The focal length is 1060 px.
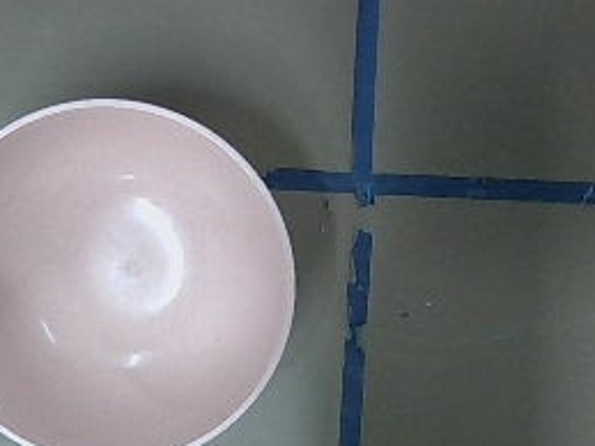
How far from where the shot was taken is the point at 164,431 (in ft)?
1.469

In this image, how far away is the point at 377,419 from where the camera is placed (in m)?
0.499

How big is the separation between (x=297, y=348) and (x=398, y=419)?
0.059 meters

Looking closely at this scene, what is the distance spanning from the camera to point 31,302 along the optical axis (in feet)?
1.582

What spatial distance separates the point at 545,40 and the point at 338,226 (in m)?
0.126

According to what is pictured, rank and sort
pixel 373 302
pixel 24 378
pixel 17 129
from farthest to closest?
pixel 373 302
pixel 24 378
pixel 17 129

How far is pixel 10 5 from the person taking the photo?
483 mm

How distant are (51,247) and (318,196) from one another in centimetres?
12.4

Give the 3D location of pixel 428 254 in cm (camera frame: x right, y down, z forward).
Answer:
(6.1, 1.5, 49.4)

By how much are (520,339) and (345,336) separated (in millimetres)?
82

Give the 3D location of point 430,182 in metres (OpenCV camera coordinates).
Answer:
(0.061, -0.018, 0.491)

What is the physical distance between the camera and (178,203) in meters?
0.483

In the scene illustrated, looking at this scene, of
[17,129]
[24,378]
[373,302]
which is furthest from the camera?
[373,302]

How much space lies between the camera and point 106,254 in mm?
487

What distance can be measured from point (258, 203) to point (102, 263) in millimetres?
90

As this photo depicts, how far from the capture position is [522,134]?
0.491 m

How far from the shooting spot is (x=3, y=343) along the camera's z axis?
18.39 inches

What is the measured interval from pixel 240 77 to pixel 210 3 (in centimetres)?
3.5

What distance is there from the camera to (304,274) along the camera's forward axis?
19.45 inches

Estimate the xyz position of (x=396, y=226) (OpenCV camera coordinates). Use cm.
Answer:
(4.6, 0.2, 49.3)

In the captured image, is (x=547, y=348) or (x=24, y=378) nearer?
(x=24, y=378)

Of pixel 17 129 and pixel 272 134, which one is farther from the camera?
pixel 272 134
